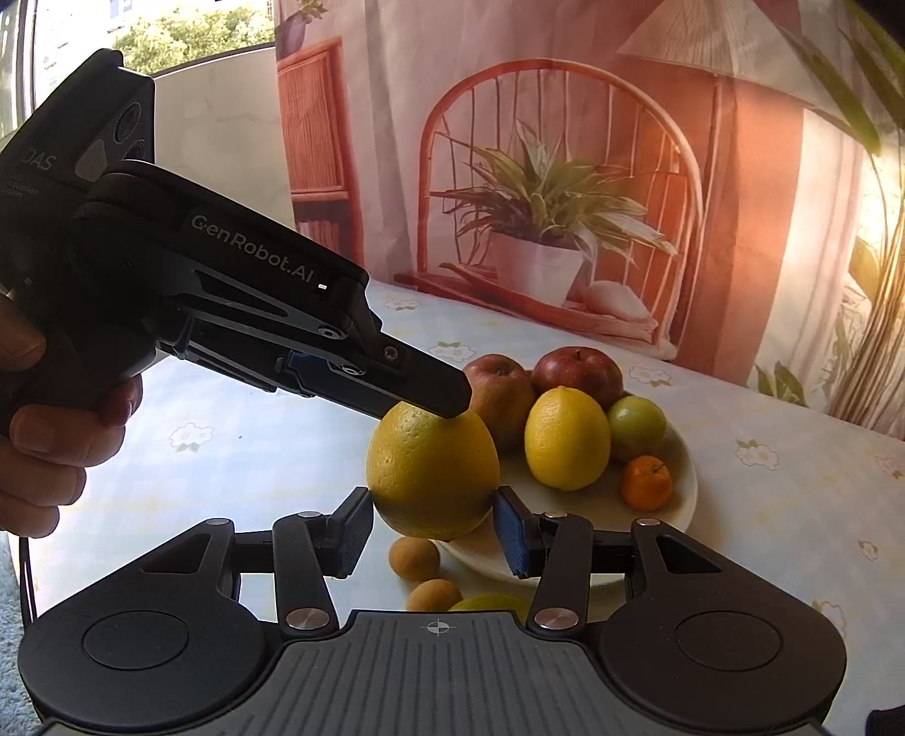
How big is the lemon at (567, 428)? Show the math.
Actual size ≈ 6.2 cm
Opposite edges: (567, 387), (567, 490)
Size in pixels = 490 - 387 = 103 px
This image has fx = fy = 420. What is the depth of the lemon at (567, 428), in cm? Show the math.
Distance = focal length · actual size / size in pixels = 420 · 6.2 / 103 = 25.3 cm
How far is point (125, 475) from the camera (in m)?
0.29
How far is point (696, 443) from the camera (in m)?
0.29
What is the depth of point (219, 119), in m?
0.74
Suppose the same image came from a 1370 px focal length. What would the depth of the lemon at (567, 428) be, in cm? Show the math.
Distance = focal length · actual size / size in pixels = 1370 · 6.2 / 103 = 82.5 cm
